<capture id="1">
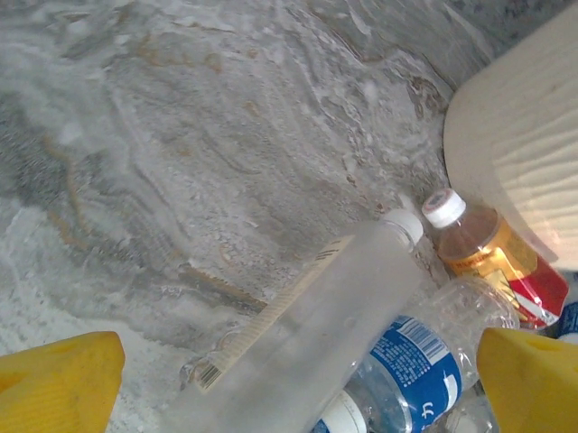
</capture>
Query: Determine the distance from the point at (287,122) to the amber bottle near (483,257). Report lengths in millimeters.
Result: 182 millimeters.
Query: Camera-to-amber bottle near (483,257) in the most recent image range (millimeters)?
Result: 268 millimeters.
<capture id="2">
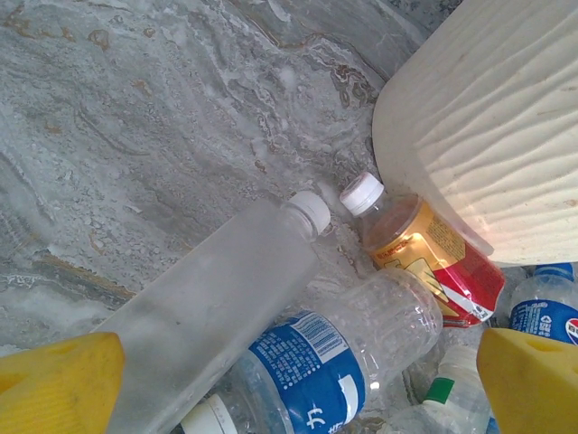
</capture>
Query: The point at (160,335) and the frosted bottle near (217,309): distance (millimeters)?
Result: 28 millimeters.
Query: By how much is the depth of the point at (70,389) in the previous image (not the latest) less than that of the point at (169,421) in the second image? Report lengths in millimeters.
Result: 76 millimeters.
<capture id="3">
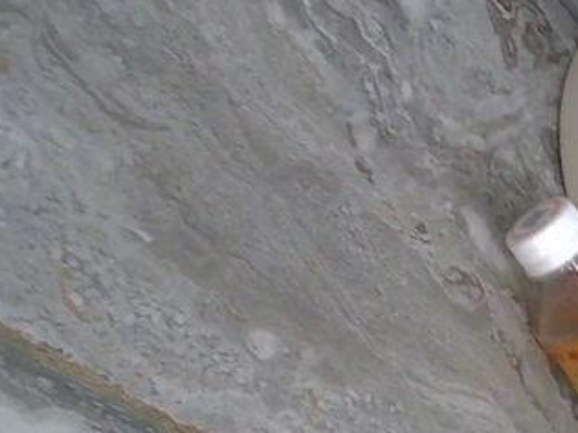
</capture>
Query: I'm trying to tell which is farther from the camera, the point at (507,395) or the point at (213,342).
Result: The point at (507,395).
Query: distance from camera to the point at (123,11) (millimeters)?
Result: 253 millimeters.
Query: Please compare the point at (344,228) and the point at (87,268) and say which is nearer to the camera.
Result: The point at (87,268).
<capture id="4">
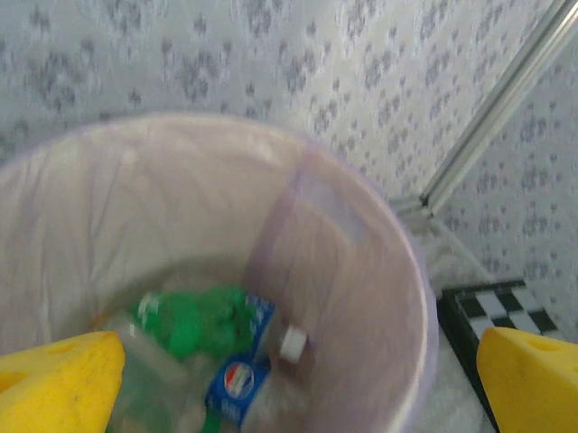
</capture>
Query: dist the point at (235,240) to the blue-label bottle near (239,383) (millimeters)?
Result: 143 millimeters.
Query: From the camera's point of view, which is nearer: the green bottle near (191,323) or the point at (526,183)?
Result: The green bottle near (191,323).
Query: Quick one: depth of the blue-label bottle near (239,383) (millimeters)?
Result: 325 millimeters.
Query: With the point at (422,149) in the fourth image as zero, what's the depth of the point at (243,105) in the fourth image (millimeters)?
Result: -270 millimeters.
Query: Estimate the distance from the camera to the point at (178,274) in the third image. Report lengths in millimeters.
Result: 235 millimeters.
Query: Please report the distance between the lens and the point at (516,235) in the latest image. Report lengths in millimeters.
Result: 671 millimeters.
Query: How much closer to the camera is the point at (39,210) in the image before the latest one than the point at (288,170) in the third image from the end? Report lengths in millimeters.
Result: 54 millimeters.
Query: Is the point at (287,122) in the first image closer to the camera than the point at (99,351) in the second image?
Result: No.
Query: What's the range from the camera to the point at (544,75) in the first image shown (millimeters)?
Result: 253 millimeters.
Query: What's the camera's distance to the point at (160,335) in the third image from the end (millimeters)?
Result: 155 millimeters.
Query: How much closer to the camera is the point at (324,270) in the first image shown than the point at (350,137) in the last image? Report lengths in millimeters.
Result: 307 millimeters.
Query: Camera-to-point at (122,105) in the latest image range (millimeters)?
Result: 319 millimeters.
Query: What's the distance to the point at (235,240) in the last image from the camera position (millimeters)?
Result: 385 millimeters.
